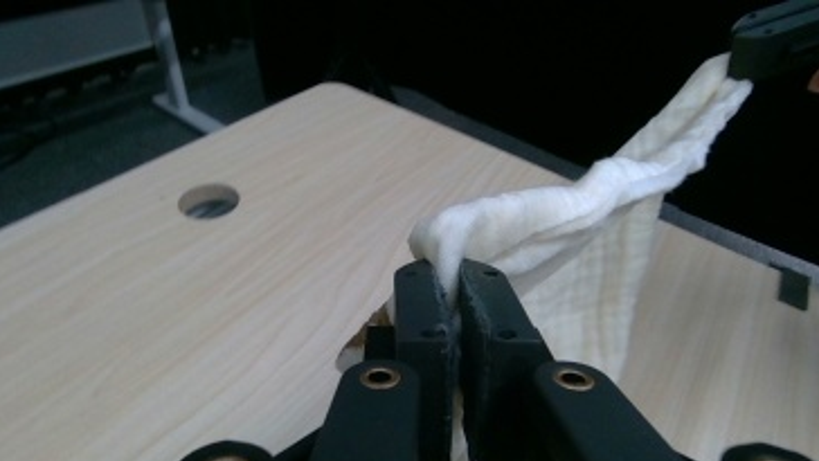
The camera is 266 millimeters above the tabletop.
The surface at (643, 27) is 95 millimeters above the tabletop.
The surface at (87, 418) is 0 millimeters above the tabletop.
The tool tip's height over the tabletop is 181 millimeters.
